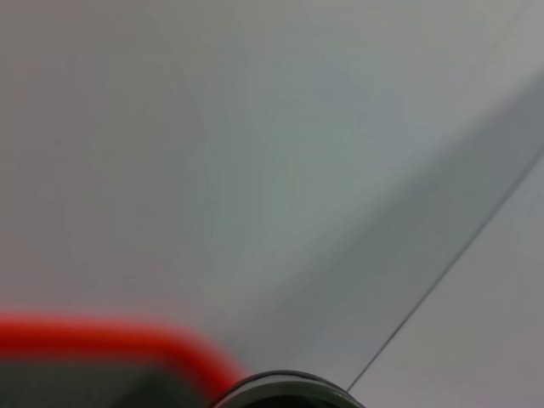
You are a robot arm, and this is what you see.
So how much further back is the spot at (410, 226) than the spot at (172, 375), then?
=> 243 mm
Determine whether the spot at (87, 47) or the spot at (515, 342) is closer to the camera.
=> The spot at (87, 47)
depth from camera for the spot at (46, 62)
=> 238 mm
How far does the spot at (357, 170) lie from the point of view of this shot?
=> 470 mm
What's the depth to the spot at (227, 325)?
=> 474 mm
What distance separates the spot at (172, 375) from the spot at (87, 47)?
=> 256 mm
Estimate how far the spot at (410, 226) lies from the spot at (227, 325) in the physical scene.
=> 285 mm
